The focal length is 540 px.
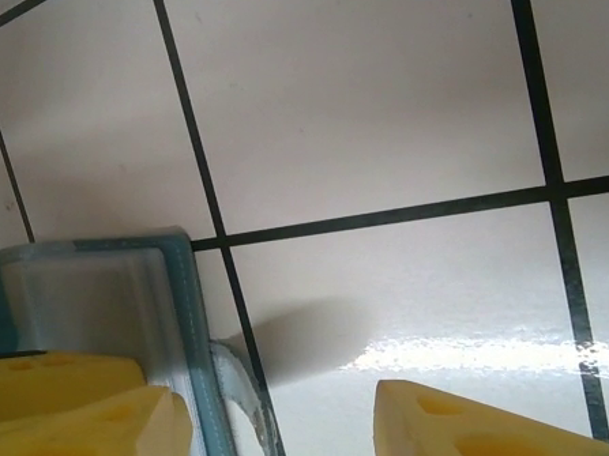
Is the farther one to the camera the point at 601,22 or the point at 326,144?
the point at 326,144

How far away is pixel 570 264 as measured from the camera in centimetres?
13.6

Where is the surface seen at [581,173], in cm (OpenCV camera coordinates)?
(6.4, -1.3, 13.0)

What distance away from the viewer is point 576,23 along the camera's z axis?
4.80 inches

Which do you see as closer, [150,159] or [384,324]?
[384,324]

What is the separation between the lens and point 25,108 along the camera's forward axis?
0.204 m

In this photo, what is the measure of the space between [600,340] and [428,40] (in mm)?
85

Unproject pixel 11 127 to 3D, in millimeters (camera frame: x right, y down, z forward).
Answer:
(-120, -41, 211)

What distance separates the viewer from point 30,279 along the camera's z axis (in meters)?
0.215

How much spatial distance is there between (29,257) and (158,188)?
7.7 cm

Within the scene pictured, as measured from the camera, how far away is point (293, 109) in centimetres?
15.6

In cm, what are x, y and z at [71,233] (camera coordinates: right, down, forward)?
(-9.4, 0.2, 21.1)

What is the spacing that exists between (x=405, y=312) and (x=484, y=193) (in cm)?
4.1

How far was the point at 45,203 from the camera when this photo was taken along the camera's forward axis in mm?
213

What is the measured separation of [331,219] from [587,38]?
7.7 centimetres

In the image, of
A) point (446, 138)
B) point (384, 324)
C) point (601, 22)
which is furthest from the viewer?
point (384, 324)

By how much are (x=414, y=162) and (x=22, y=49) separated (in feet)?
0.510

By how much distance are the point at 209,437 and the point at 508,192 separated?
138 mm

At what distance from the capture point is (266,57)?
0.509 ft

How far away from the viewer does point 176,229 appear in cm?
18.6

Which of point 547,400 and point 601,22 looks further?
point 547,400

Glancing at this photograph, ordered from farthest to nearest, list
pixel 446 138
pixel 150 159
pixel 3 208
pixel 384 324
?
pixel 3 208, pixel 150 159, pixel 384 324, pixel 446 138

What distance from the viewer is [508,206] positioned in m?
0.138
